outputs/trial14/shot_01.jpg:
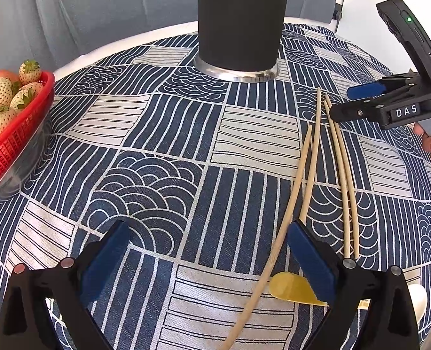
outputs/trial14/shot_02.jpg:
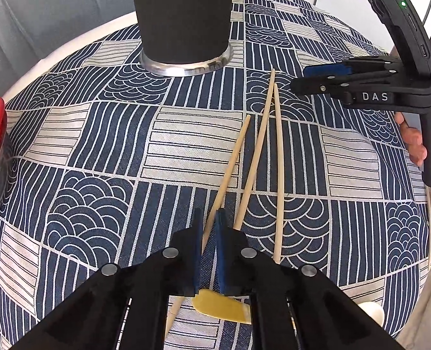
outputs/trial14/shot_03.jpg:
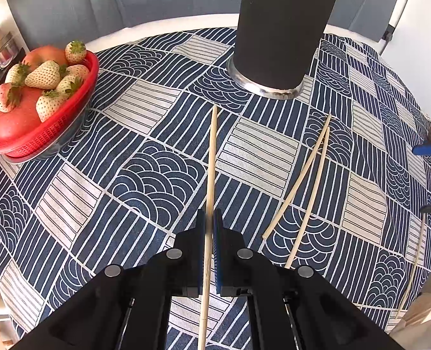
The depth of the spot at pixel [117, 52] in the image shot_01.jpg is 263 mm.
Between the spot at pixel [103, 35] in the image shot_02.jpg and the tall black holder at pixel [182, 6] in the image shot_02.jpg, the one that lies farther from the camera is the spot at pixel [103, 35] in the image shot_02.jpg.
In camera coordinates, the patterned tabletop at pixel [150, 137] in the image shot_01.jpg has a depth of 157 mm.
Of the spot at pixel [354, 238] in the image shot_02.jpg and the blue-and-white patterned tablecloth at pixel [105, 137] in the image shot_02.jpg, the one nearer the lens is the spot at pixel [354, 238] in the image shot_02.jpg.
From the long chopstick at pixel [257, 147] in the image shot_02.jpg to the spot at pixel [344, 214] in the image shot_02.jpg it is 94 mm.
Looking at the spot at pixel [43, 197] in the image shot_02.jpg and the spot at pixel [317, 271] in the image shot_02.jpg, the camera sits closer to the spot at pixel [317, 271] in the image shot_02.jpg.
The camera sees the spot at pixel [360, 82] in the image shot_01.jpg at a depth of 252 mm.
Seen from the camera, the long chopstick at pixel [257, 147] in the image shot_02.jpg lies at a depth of 151 mm.
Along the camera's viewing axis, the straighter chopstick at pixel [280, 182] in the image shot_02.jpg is 141 mm out.
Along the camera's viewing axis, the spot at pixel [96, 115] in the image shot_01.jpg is 174 mm out.
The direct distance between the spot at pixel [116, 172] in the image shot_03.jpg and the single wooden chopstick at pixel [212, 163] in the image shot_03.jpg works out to 101 mm.
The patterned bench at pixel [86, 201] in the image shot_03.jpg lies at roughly 163 mm from the camera.
